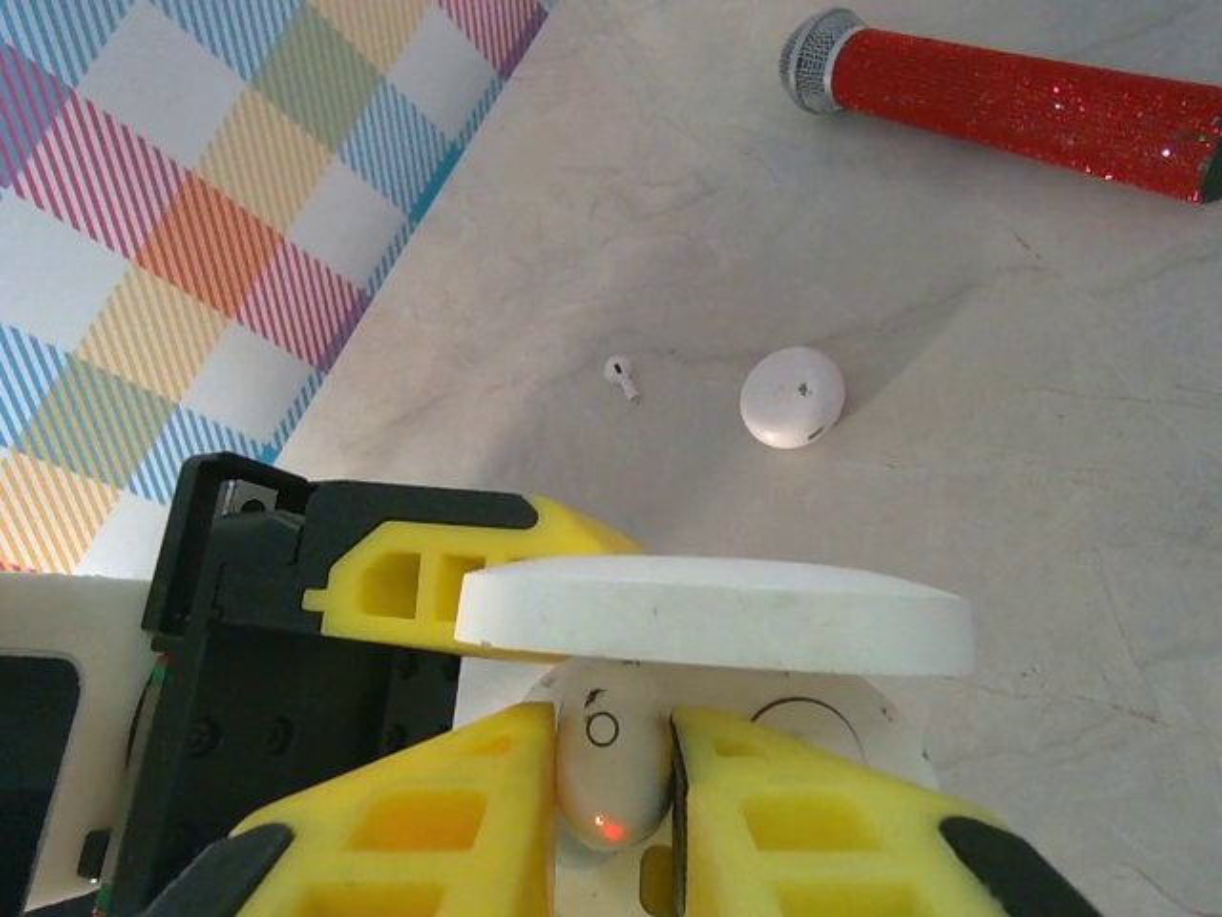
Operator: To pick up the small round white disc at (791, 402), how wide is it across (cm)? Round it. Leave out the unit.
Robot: 5
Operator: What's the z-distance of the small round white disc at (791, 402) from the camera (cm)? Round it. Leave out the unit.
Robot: 34
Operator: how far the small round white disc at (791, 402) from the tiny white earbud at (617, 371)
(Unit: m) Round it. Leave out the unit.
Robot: 0.12
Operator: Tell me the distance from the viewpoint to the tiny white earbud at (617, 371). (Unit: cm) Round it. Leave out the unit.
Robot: 43
